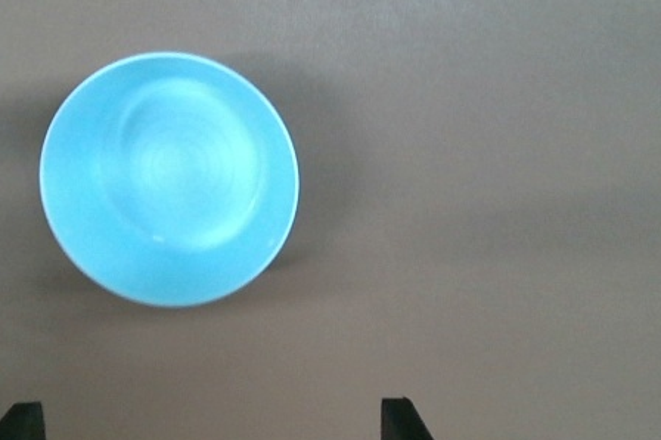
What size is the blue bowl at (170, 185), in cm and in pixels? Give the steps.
Actual size ≈ 12.6 cm
Edge pixels: (77, 88), (260, 271)
Size in pixels = √((260 − 77)² + (271 − 88)²) = 259 px
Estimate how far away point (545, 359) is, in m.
0.337
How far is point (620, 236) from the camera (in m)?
0.317
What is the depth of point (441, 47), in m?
0.294
